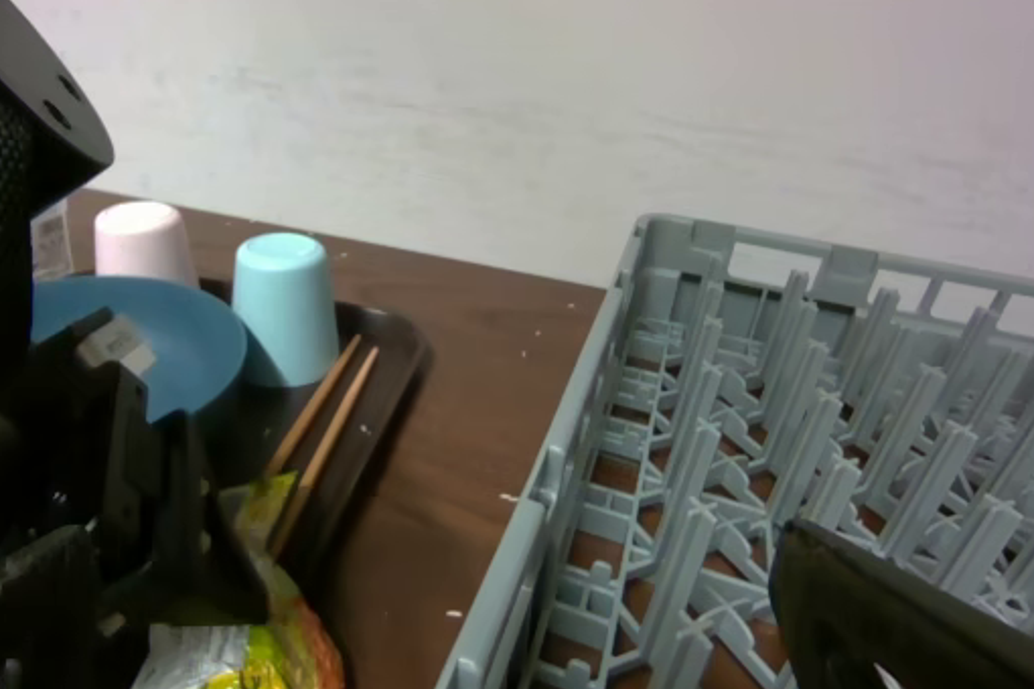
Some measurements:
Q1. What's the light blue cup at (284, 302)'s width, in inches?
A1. Roughly 2.3 inches.

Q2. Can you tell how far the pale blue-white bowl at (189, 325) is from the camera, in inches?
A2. The camera is 16.9 inches from the pale blue-white bowl at (189, 325).

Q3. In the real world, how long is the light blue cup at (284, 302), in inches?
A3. Roughly 3.9 inches.

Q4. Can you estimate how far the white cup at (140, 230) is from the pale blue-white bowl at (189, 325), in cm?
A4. That's roughly 7.5 centimetres.

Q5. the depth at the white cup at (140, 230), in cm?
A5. 44.0 centimetres from the camera.

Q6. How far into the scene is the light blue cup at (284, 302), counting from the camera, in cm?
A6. The camera is 40.7 centimetres from the light blue cup at (284, 302).

